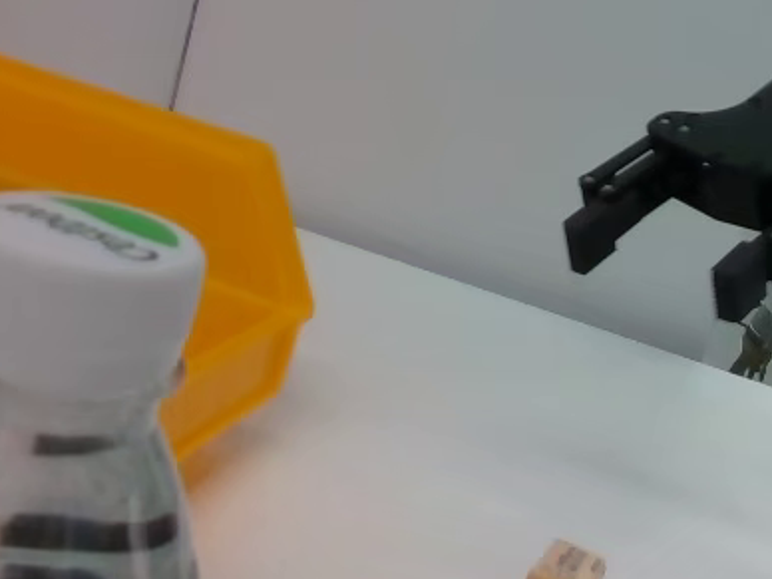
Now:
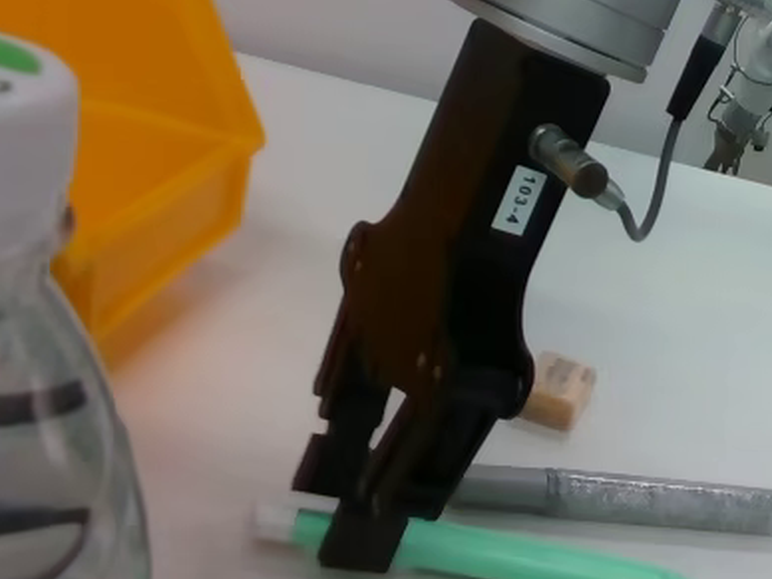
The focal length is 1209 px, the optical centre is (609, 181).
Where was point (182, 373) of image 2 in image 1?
[210, 531]
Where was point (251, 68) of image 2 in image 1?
[311, 244]
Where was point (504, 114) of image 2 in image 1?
moved
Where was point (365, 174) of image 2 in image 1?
[399, 351]
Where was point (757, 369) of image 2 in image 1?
[766, 576]
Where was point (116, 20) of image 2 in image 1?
[192, 192]
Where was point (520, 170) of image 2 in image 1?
moved
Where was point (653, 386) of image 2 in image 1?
out of view
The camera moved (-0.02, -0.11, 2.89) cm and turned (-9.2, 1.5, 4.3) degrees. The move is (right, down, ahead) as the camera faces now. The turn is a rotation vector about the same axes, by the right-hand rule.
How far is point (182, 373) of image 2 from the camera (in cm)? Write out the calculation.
In image 1: (210, 531)
Lens distortion: small
With the camera's turn undone = (210, 531) rotated by (9.2, -1.5, -4.3) degrees = (209, 359)
Parallax in x = 209 - 182 = 27 px
Pixels from centre = 209 - 609 = -400 px
Depth = (focal length * move right - pixels from centre * move ahead) / parallax = (1209 * (-0.02) - (-400) * 2.89) / 27 = (-24.18 - (-1156)) / 27 = 1131.82 / 27 = 41.9 cm
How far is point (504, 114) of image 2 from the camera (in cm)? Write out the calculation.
In image 1: it moved, so can't triangulate
Depth by eye: about 28.8 cm
